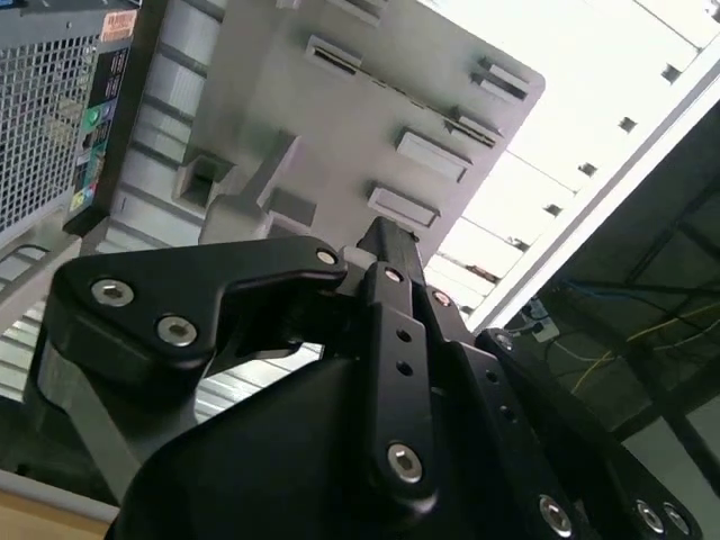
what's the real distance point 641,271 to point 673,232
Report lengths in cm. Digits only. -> 13.4
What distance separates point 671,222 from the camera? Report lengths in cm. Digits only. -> 117.9
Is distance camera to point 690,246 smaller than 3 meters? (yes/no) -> Yes.
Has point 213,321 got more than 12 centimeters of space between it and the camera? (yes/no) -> No.
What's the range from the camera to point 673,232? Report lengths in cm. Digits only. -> 119.3
